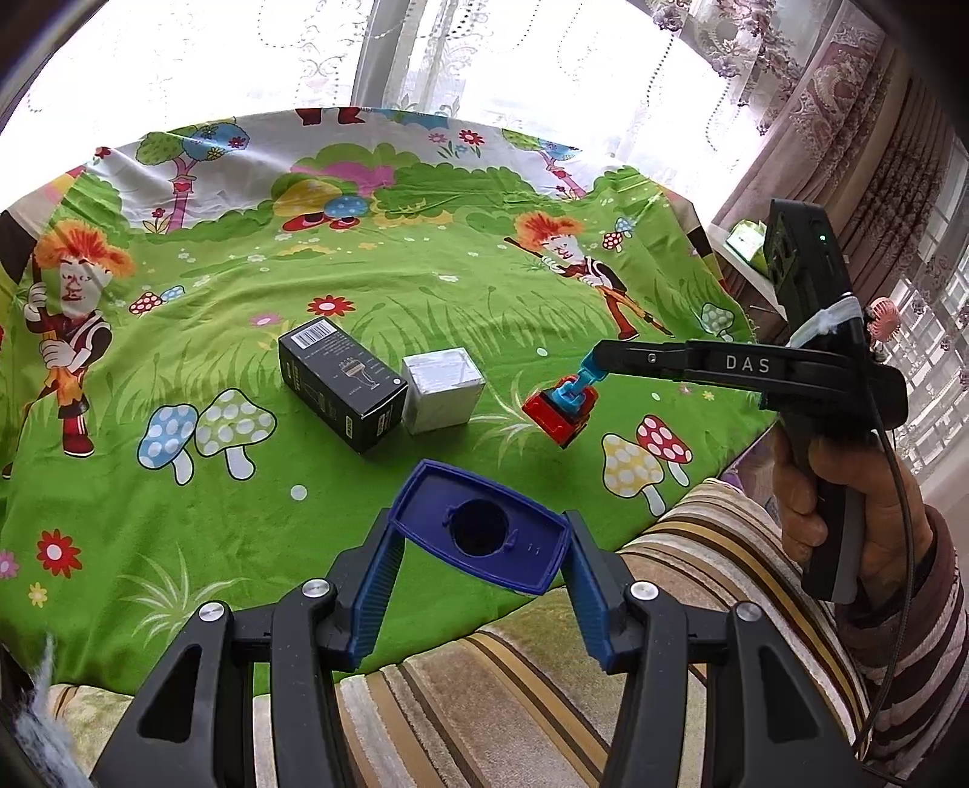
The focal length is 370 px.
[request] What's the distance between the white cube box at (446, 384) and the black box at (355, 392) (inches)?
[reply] 2.1 in.
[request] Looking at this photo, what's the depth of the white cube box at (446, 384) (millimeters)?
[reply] 219 mm.
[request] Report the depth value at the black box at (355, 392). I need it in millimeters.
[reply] 200 mm.
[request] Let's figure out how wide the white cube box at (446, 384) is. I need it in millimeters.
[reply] 48 mm.
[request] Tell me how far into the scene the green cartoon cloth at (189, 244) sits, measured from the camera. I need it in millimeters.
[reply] 287 mm.
